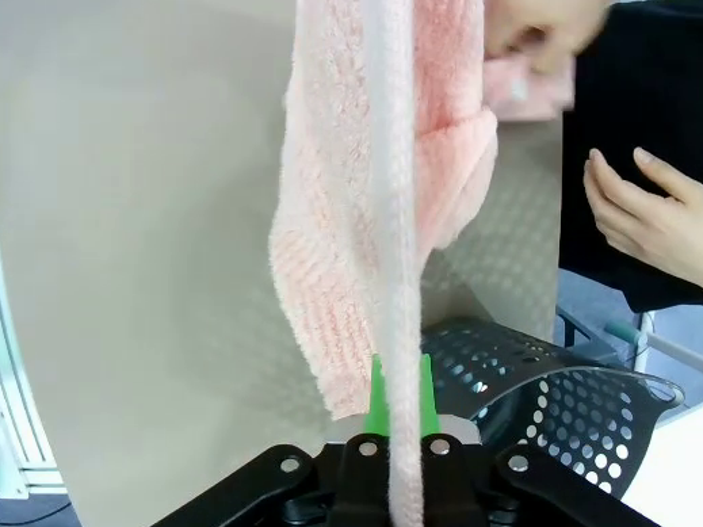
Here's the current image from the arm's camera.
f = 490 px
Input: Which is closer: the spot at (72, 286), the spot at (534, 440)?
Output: The spot at (72, 286).
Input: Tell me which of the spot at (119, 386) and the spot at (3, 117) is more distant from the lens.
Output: The spot at (119, 386).
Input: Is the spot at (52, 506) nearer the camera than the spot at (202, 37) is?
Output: No.
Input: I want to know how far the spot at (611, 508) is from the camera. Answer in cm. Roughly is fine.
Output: 8cm.
